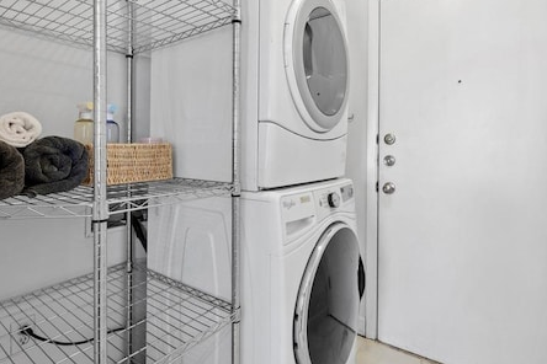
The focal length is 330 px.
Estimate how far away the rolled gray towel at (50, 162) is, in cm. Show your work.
Edge pixels: (24, 165), (89, 165)
Physical size: about 16.1 cm
Size in pixels = 89 - 24 = 65 px
Depth = focal length * physical size / size in pixels = 330 * 16.1 / 65 = 81.7 cm
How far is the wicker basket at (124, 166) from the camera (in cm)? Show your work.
Edge pixels: (88, 164), (173, 163)
Physical size: about 29.0 cm
Size in pixels = sqrt((173 - 88)^2 + (164 - 163)^2) = 85 px
Depth = focal length * physical size / size in pixels = 330 * 29.0 / 85 = 112.6 cm
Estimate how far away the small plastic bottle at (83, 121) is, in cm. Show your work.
Edge pixels: (84, 102), (84, 145)
Physical size: about 15.0 cm
Size in pixels = 145 - 102 = 43 px
Depth = focal length * physical size / size in pixels = 330 * 15.0 / 43 = 115.1 cm
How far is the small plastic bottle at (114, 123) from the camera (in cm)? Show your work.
Edge pixels: (112, 103), (114, 142)
Physical size: about 15.7 cm
Size in pixels = sqrt((114 - 112)^2 + (142 - 103)^2) = 39 px
Depth = focal length * physical size / size in pixels = 330 * 15.7 / 39 = 132.8 cm
